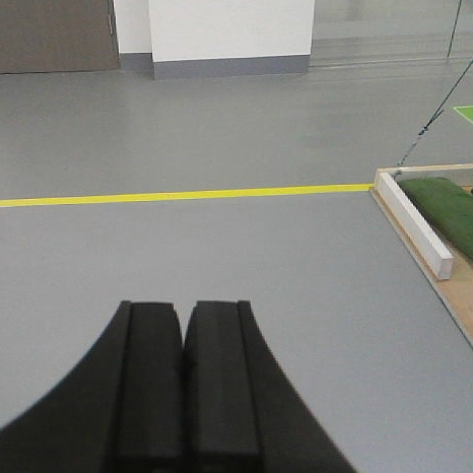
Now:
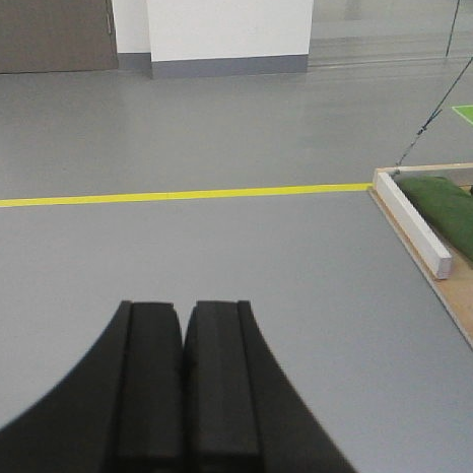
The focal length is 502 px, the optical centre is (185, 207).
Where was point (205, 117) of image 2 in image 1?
[206, 117]
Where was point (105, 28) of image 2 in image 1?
[106, 29]
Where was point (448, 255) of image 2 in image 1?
[449, 255]
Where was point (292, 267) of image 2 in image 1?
[294, 267]
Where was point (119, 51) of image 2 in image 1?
[120, 51]
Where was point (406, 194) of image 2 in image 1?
[407, 194]
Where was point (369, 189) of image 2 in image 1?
[371, 189]
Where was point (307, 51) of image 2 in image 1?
[308, 51]
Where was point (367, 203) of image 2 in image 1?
[369, 203]
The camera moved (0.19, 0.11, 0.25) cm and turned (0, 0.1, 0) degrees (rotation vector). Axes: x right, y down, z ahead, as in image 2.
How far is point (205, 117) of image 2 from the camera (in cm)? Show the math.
Same point in image 1: (206, 117)
Lens distortion: small
Without the rotation = (206, 117) rotated by (0, -0.1, 0) degrees = (205, 117)
Parallax in x = 205 - 205 = 0 px, too small to triangulate
Depth ≈ 255.8 cm
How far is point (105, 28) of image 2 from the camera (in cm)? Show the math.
Same point in image 1: (106, 29)
Lens distortion: small
Without the rotation = (106, 29) rotated by (0, -0.1, 0) degrees = (105, 29)
Parallax in y = 29 - 28 = 1 px, too small to triangulate
Depth ≈ 320.7 cm
